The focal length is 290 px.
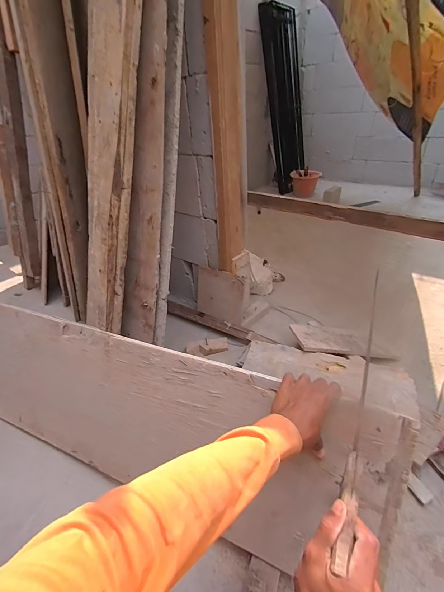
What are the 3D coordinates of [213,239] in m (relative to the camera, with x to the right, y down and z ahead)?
(-0.029, -0.206, 1.046)

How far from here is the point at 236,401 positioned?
53.6cm

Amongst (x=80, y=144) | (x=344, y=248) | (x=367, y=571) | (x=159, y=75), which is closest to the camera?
(x=367, y=571)

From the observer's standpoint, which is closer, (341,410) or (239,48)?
(341,410)

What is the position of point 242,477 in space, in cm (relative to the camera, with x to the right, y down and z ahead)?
(2.3, 21.0, 33.2)

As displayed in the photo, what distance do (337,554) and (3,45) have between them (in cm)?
170.9

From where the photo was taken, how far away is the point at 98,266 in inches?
31.08

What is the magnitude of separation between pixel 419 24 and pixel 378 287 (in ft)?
3.985

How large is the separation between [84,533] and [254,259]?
49.74 inches

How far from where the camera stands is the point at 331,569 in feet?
1.003

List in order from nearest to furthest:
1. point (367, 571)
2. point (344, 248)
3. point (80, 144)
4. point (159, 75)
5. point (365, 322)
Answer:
point (367, 571)
point (159, 75)
point (80, 144)
point (365, 322)
point (344, 248)

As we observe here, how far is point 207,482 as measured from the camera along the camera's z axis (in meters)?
0.311

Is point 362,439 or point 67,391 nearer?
point 362,439

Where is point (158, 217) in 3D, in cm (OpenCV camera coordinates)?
(-16.2, -20.0, 73.0)

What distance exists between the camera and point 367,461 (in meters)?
0.445

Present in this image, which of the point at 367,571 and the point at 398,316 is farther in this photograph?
the point at 398,316

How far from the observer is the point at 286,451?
1.205 feet

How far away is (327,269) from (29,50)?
1.408 meters

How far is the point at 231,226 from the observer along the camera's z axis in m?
0.971

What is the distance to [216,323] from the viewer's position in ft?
3.677

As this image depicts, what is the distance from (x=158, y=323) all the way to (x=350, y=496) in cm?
61.8

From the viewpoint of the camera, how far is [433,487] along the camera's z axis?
643 mm

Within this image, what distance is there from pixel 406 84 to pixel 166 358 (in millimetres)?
2156
